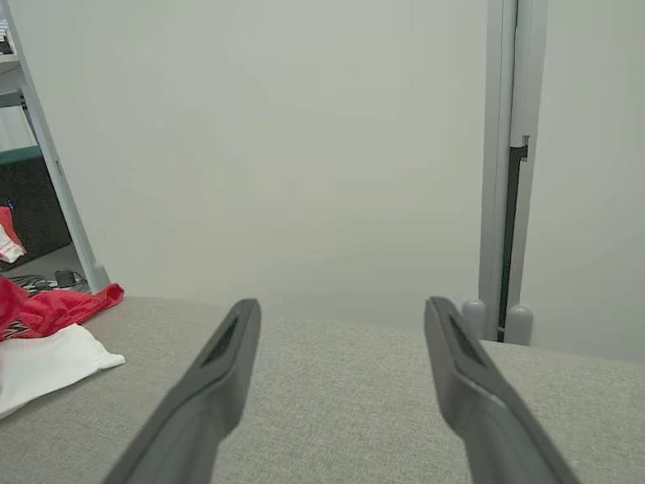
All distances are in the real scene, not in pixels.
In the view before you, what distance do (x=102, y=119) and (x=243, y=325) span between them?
0.966 metres

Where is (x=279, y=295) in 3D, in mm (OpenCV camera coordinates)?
(-91, 114, 865)

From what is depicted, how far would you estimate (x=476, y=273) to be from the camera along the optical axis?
0.663m

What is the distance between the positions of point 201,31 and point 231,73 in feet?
0.286

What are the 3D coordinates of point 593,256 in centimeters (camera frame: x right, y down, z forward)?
(39.2, 2.1, 57.5)

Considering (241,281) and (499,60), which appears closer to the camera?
(499,60)

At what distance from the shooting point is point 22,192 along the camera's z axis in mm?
1577

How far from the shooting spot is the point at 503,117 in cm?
56.9

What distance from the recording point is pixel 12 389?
33.4 centimetres

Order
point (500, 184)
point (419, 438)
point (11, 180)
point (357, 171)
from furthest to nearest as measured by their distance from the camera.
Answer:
point (11, 180)
point (357, 171)
point (500, 184)
point (419, 438)

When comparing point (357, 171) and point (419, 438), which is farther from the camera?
point (357, 171)

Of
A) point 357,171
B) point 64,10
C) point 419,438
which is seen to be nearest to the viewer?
point 419,438

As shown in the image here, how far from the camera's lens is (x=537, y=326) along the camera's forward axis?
0.651m

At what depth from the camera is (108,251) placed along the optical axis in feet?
3.470

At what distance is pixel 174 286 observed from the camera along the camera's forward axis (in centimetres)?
99.7

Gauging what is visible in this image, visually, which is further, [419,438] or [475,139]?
[475,139]

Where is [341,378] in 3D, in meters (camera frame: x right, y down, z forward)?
(0.016, 0.110, 0.330)

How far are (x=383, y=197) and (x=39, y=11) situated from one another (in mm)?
820

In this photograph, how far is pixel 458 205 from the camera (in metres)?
0.635

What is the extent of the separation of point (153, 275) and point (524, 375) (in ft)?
2.985

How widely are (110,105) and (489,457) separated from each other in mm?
989

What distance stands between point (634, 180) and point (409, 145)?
1.006ft

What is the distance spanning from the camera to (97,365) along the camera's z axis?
374 millimetres
